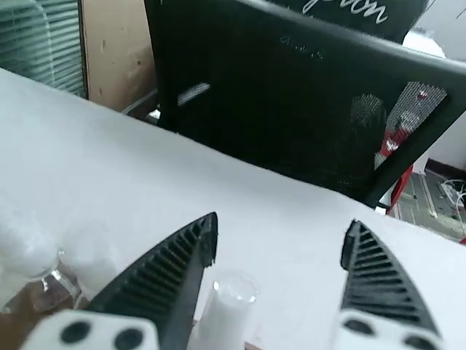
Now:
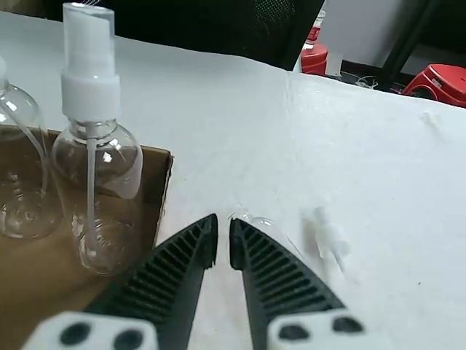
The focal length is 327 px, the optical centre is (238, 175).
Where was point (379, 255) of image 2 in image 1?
out of view
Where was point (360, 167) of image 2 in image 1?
out of view
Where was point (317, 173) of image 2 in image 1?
out of view
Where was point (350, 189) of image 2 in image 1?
out of view
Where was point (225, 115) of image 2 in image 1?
[311, 262]
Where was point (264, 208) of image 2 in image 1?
out of view
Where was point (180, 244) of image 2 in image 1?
on the gripper
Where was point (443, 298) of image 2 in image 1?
out of view
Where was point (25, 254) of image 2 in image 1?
out of view
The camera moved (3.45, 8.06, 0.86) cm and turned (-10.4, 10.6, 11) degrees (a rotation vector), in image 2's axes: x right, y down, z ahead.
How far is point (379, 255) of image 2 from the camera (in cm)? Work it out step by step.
Match in image 1: out of view, so can't triangulate
Depth by eye ~ 26.9 cm
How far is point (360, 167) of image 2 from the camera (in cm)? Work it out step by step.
Match in image 1: out of view, so can't triangulate
Depth by eye ~ 34.4 cm
